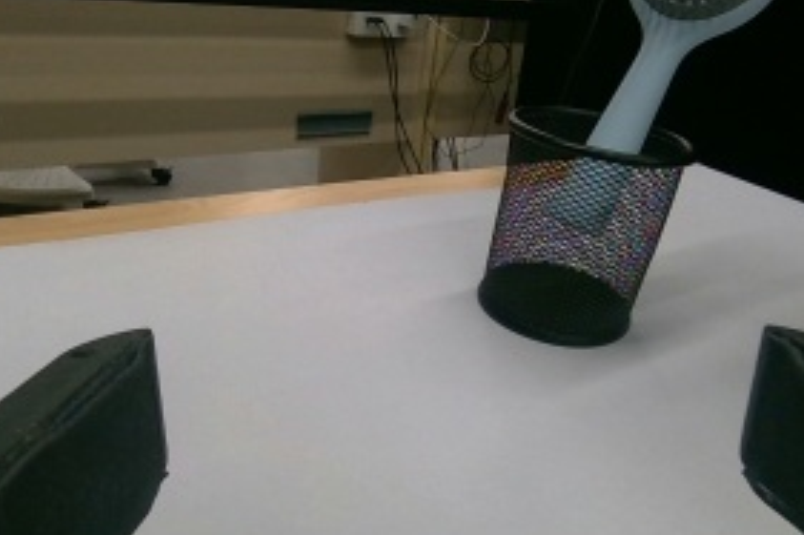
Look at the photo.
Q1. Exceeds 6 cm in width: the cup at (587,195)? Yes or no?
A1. yes

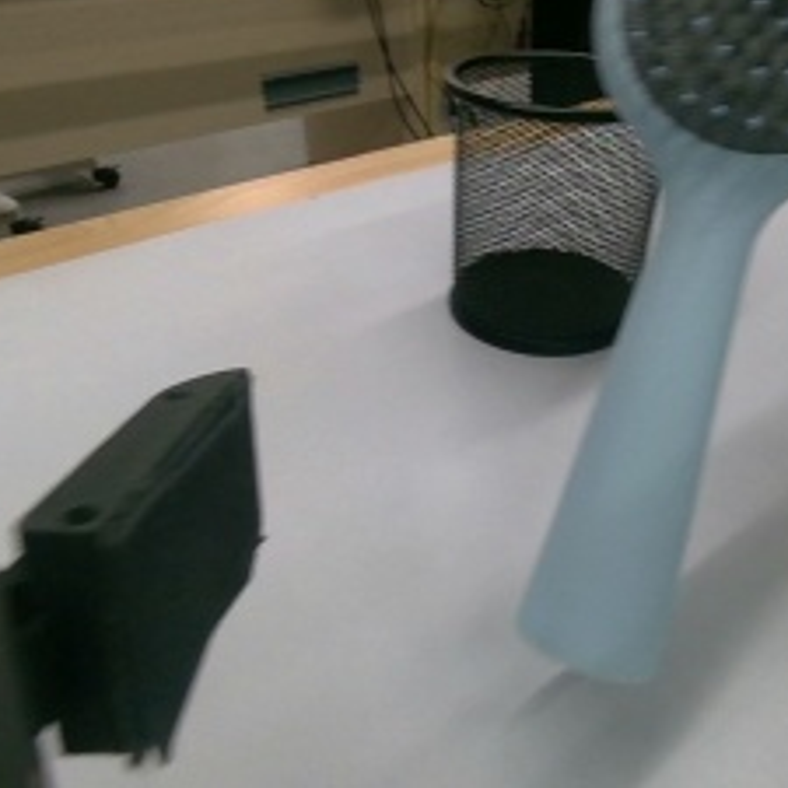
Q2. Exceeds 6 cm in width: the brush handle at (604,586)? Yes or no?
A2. no

